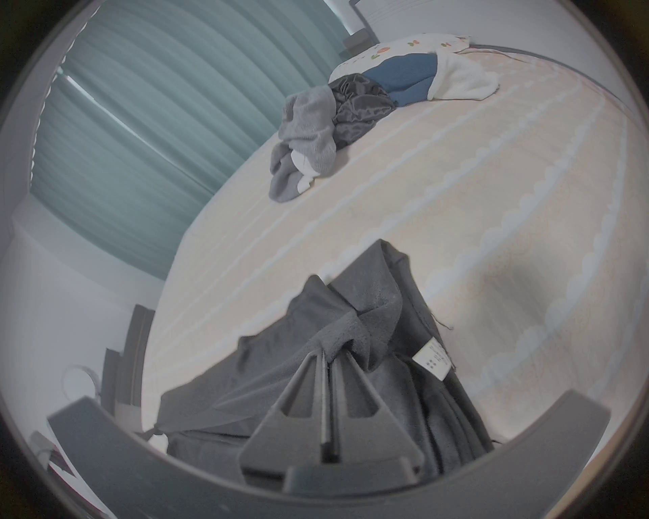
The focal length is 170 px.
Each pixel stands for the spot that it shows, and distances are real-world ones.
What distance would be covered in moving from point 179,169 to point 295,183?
161.0cm

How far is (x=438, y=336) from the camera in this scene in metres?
0.103

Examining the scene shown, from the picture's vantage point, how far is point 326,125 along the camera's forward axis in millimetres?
258

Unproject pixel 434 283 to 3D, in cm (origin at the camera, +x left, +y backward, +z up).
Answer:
(-8.7, -12.3, -1.9)

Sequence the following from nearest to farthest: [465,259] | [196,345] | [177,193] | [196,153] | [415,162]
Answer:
[465,259]
[415,162]
[196,345]
[196,153]
[177,193]

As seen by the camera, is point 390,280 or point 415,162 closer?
point 390,280

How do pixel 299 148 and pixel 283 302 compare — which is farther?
pixel 299 148

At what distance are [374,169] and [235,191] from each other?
0.711 meters

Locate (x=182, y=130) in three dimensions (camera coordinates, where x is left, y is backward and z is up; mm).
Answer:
(1126, -946, 1026)

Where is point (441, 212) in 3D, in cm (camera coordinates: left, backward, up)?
(-11.1, -14.3, 4.4)

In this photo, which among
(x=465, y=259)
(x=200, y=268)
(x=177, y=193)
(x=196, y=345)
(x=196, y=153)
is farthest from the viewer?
(x=177, y=193)

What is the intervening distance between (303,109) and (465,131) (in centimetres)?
25.9

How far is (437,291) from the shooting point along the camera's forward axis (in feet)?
0.393

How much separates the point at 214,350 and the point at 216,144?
1.547 metres

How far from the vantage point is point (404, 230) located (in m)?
0.159

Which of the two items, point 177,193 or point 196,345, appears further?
point 177,193

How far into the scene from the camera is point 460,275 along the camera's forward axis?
11.4 cm

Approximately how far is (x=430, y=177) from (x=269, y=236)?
0.848 feet

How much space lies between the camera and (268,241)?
0.294 meters

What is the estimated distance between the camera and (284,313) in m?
0.196

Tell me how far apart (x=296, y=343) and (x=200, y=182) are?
1.749 metres

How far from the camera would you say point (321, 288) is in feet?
0.544

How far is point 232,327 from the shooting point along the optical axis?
248 millimetres
